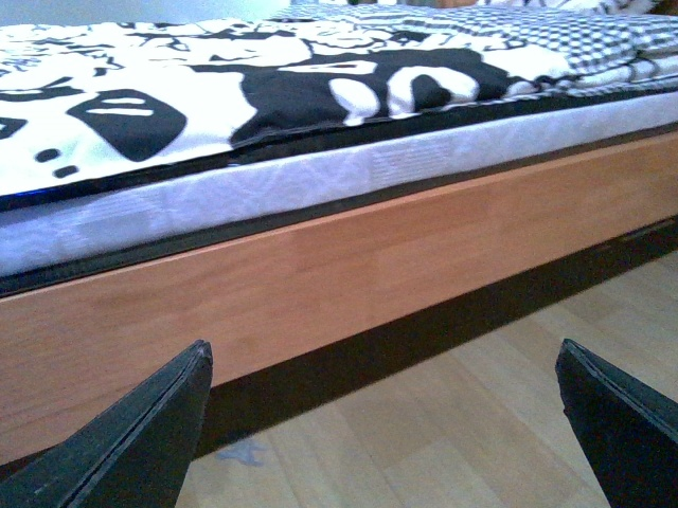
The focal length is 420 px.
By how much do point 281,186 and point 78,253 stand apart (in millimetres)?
163

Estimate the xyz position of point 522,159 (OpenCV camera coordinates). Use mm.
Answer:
(233, -126, 532)

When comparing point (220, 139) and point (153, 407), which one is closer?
point (153, 407)

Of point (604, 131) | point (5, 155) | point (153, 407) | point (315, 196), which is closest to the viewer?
point (153, 407)

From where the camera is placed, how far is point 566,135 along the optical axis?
0.55m

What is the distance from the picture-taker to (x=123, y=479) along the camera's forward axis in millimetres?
66

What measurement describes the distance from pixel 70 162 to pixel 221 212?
0.11 m

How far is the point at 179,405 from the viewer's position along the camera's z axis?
0.266 ft

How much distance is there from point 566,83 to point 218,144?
0.46 meters

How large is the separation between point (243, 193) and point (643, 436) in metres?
0.32

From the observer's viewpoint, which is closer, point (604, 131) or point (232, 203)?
point (232, 203)

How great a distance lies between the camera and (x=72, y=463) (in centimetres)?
6.2

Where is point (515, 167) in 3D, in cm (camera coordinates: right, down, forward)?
(22.2, -11.5, 53.0)

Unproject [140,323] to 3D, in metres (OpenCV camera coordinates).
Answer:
(-0.164, 0.053, 0.346)

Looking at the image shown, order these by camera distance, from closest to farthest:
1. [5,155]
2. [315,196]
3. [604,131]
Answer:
[5,155] < [315,196] < [604,131]

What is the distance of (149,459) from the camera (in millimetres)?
73

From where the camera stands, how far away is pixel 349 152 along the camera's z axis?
38.8 cm

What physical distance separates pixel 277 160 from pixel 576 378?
307 mm

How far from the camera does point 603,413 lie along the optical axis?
0.270 ft

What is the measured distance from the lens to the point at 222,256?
1.169 ft

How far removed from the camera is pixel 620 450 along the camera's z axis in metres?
0.08

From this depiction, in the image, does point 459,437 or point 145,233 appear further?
point 459,437

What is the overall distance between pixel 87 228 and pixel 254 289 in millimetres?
145
